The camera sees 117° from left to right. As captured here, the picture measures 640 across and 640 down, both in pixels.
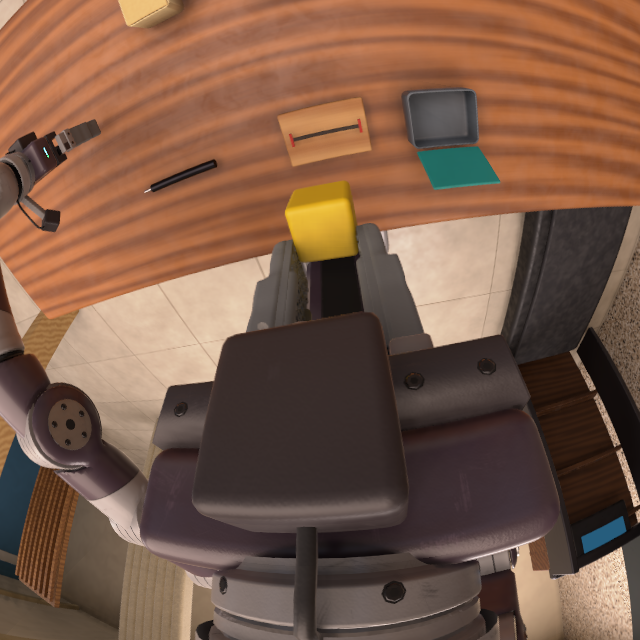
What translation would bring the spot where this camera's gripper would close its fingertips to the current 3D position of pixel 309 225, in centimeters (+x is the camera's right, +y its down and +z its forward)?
(-1.0, -1.0, -1.9)

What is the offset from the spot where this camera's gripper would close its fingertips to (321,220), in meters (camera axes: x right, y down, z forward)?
(-0.005, -0.011, -0.021)

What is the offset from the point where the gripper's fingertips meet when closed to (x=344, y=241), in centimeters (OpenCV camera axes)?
(0.6, -0.3, -1.4)

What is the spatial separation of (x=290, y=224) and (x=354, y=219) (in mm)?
30

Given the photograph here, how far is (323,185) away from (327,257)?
3.7cm

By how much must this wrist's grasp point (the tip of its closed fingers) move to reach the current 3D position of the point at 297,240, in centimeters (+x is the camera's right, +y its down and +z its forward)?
(-1.6, -0.4, -1.3)

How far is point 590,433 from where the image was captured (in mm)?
1452

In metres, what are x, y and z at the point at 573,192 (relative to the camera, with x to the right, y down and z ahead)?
(0.524, -0.264, 0.462)

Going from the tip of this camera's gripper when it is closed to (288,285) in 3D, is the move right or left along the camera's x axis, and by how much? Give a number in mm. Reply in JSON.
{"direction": "left", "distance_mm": 17}

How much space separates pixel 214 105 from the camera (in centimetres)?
38.6

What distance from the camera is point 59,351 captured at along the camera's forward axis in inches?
79.03

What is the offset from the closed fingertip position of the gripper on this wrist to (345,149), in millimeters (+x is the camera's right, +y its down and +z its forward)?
(34, -232, 283)

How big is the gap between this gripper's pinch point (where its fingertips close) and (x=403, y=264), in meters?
1.423

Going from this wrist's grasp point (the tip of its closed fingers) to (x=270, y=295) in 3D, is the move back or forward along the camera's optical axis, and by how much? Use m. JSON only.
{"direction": "back", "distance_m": 0.037}

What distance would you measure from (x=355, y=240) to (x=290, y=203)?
3.5 cm

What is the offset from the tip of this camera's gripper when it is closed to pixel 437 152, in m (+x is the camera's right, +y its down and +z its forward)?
(0.170, -0.217, 0.245)

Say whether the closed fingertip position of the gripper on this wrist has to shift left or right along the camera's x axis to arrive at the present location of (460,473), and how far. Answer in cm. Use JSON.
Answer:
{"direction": "right", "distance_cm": 2.1}

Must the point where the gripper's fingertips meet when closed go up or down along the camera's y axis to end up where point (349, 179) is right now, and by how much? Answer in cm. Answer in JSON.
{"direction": "up", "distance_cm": 20.1}

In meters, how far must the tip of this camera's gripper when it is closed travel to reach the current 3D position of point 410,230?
1.328

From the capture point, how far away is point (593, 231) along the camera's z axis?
41.71 inches
